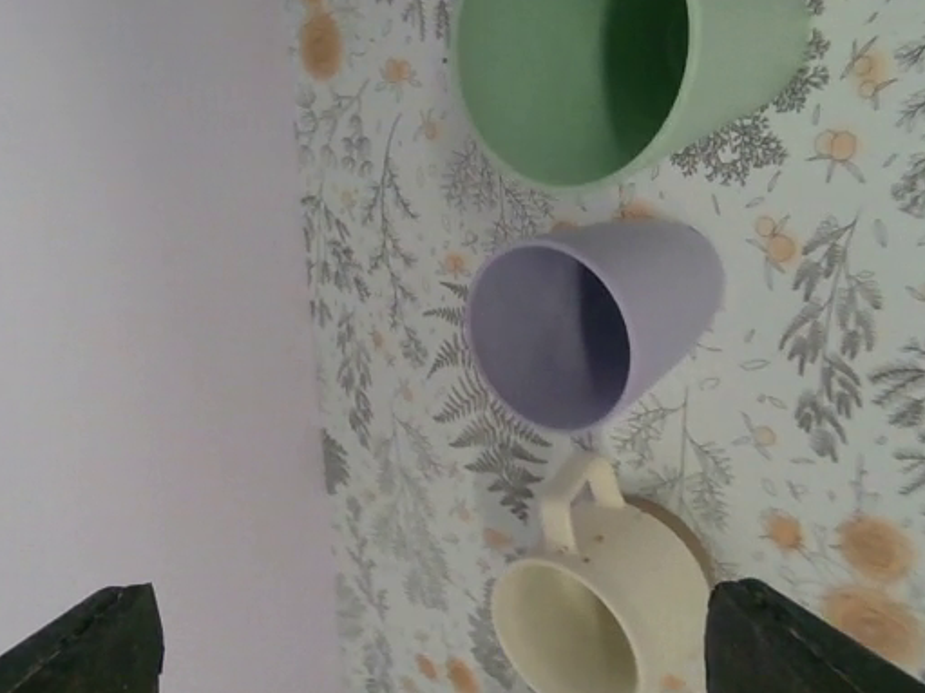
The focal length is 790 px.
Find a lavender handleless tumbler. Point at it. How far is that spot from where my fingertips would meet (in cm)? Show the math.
Where the fingertips would meet: at (429, 623), depth ~ 9.5 cm
Lavender handleless tumbler: at (562, 295), depth ~ 35.9 cm
Forward = object depth - fingertip depth = 35.9 - 9.5 = 26.4 cm
Right of the fingertips ~ 6.6 cm
Down from the fingertips ~ -5.5 cm
Straight-line distance = sqrt(forward**2 + right**2 + down**2) = sqrt(26.4**2 + 6.6**2 + (-5.5)**2) = 27.8 cm
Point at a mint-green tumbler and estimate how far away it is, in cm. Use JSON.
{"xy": [632, 29], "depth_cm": 31.3}
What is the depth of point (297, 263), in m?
0.563
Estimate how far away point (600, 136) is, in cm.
28.2
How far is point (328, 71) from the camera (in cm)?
49.3
